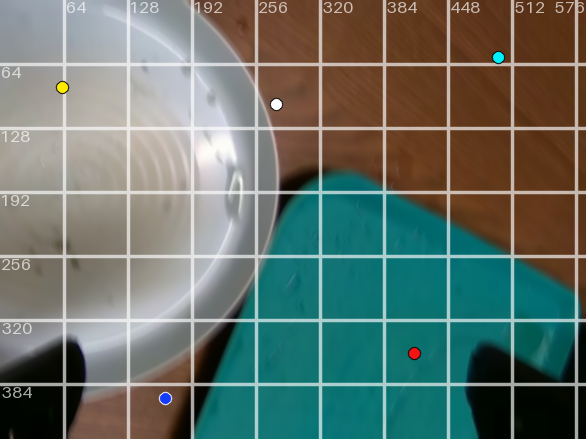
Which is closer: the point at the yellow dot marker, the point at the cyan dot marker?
The point at the yellow dot marker
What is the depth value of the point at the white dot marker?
Approximately 232 mm
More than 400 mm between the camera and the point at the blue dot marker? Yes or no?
No
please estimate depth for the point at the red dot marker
Approximately 333 mm
